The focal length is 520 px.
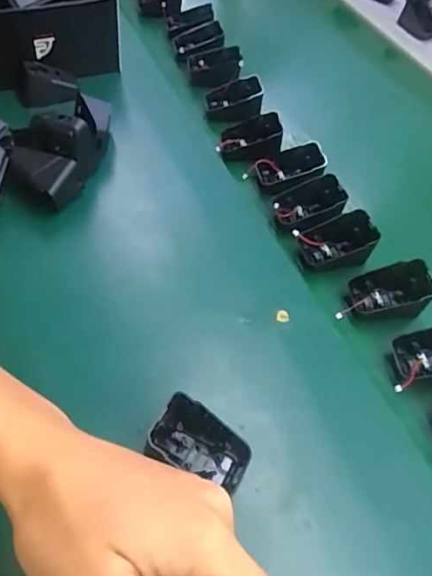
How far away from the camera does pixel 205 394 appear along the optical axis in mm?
391

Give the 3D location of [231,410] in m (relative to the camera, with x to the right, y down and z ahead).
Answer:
(0.010, 0.092, 0.380)

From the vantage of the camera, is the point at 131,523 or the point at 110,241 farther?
the point at 110,241

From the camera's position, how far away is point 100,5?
60.6 centimetres

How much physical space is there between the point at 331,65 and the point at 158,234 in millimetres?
699

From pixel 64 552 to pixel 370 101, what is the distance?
3.292ft

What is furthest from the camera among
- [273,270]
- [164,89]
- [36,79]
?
[164,89]

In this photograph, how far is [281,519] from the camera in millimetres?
334

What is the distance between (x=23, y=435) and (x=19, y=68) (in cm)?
52.7

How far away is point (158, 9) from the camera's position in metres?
0.789

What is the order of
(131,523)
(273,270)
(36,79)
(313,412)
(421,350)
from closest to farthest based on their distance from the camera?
(131,523) < (313,412) < (421,350) < (273,270) < (36,79)

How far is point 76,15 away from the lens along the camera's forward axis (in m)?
0.607

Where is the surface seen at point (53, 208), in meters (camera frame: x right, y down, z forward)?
(-0.158, -0.075, 0.492)

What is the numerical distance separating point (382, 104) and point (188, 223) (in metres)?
0.655

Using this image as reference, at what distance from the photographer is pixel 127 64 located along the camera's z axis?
0.698 meters

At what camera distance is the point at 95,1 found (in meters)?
0.602

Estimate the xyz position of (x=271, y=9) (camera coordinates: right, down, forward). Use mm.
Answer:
(109, -566, 1092)

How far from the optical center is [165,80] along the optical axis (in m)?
0.709

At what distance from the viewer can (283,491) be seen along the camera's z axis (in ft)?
1.139

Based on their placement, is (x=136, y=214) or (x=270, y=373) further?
(x=136, y=214)

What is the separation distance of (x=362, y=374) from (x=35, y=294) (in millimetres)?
293

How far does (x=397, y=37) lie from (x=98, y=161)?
585 millimetres

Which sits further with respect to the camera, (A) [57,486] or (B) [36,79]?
(B) [36,79]
